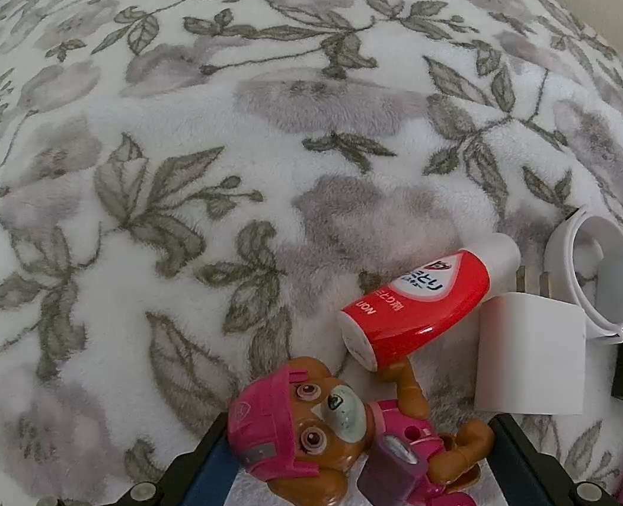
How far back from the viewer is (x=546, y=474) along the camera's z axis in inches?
2.52

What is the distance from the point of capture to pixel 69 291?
12.7cm

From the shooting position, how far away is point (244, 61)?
6.64 inches

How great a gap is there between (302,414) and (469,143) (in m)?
0.138

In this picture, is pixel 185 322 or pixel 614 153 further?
pixel 614 153

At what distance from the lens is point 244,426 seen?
0.088 meters

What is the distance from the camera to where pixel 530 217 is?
0.148m

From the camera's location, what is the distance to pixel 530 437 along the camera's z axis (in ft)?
0.383

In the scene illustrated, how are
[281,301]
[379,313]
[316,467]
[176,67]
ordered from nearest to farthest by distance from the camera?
[316,467] → [379,313] → [281,301] → [176,67]

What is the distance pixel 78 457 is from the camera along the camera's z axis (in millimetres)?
106

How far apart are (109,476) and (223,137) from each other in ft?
0.469

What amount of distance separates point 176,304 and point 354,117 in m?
0.104

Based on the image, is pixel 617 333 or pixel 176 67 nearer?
pixel 617 333

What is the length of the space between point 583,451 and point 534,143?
15.4 centimetres

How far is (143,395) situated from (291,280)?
0.229ft

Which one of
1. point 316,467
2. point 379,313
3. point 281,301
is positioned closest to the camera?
point 316,467

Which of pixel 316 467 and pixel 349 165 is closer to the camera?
pixel 316 467

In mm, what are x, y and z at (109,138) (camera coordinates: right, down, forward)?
(-95, -57, 148)

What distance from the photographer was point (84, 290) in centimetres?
12.7

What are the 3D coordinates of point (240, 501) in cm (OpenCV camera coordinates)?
(-2.8, 8.6, 10.6)

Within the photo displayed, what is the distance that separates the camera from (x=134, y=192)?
14.0 centimetres

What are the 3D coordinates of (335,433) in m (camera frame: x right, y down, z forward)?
(0.005, 0.047, 0.087)

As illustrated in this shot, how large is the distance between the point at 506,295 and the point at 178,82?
0.580 ft
